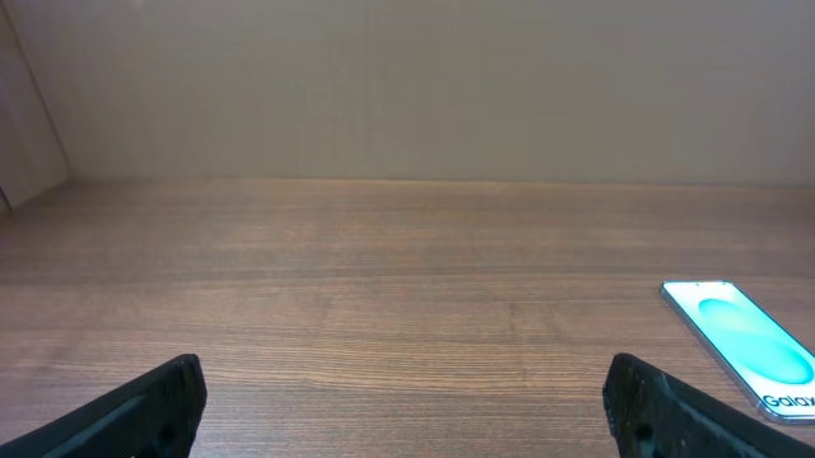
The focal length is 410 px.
For alignment with the phone at (768, 363), the direction of travel is right.
The phone at (768, 363) has a depth from the camera of 310 millimeters.
